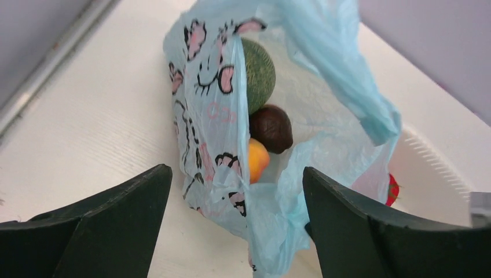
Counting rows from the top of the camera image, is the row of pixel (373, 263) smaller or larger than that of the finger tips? The row number is larger for pixel (373, 263).
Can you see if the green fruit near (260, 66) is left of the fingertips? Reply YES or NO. NO
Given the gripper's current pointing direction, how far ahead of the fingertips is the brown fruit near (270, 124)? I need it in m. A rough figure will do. Roughly 0.19 m.
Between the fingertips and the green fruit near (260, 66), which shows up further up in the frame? The green fruit near (260, 66) is further up in the frame.
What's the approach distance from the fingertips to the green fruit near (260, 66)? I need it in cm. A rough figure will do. Roughly 23 cm.
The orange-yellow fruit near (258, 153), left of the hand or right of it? Right, that's it.
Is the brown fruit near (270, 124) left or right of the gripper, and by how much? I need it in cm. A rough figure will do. About 4 cm to the right.
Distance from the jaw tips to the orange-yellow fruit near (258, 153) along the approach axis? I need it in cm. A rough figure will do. Looks like 13 cm.
